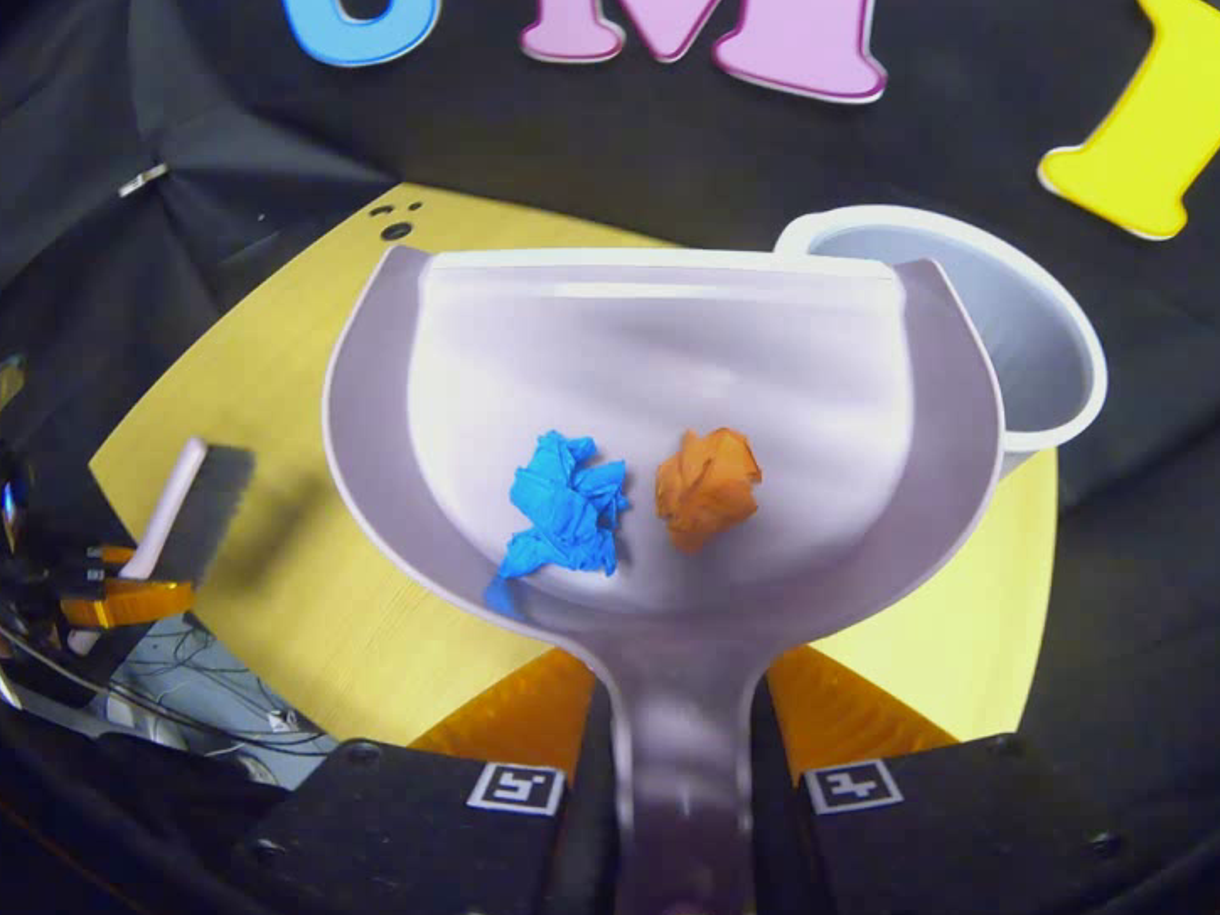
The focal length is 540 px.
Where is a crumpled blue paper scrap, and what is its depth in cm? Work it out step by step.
Location: (560, 504)
Edges: (511, 502), (621, 517)
Size in the image = √((621 - 511)² + (517 - 502)²) = 111 px
Actual size ≈ 3.5 cm
Distance from the camera = focal length · actual size / size in the image = 540 · 3.5 / 111 = 17.0 cm
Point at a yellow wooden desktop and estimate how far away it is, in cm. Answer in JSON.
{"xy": [272, 551], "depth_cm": 40.2}
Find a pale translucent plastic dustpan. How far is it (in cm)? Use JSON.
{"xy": [676, 385], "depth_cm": 18.6}
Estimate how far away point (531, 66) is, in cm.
45.7
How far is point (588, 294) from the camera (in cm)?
19.4
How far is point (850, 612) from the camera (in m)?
0.12
